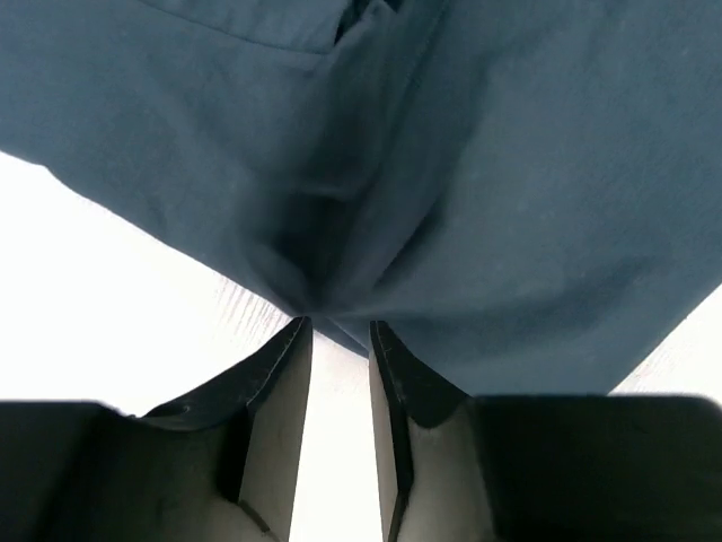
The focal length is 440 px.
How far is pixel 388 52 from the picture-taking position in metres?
0.152

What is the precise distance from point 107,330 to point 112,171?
7.7cm

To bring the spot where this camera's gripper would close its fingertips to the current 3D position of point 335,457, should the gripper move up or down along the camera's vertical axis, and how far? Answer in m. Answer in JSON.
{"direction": "down", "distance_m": 0.078}

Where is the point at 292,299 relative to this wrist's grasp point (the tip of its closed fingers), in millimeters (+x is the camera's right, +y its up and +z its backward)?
(-21, 8, -39)

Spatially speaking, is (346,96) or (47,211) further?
(47,211)

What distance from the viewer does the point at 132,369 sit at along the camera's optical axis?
21.6cm

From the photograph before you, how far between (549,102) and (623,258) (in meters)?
0.069

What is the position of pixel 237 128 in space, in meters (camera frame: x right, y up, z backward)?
(-0.046, 0.058, -0.169)

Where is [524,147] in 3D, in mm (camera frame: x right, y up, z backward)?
(61, 48, -159)

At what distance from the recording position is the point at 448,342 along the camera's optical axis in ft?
0.622

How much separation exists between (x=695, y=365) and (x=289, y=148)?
0.745ft

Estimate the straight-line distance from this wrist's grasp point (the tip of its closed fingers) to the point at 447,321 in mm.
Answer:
56

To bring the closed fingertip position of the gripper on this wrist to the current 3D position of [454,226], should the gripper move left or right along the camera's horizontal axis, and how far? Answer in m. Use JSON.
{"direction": "right", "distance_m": 0.042}

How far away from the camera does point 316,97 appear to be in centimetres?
15.9

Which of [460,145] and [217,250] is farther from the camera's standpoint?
[217,250]

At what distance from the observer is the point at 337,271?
0.176 metres

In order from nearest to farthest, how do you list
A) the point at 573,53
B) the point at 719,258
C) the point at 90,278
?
the point at 573,53 < the point at 719,258 < the point at 90,278

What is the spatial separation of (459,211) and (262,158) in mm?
78

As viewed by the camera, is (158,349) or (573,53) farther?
(158,349)

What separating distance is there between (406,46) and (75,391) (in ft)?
0.719

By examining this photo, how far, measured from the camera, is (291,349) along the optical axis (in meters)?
0.113

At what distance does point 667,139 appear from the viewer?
0.162m

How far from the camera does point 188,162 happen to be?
7.01 inches

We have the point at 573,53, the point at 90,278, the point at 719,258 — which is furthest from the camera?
the point at 90,278

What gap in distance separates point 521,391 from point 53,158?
0.742 feet

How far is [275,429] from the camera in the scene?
0.087m

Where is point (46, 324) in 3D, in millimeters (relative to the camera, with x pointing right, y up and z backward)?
(-148, -22, -208)
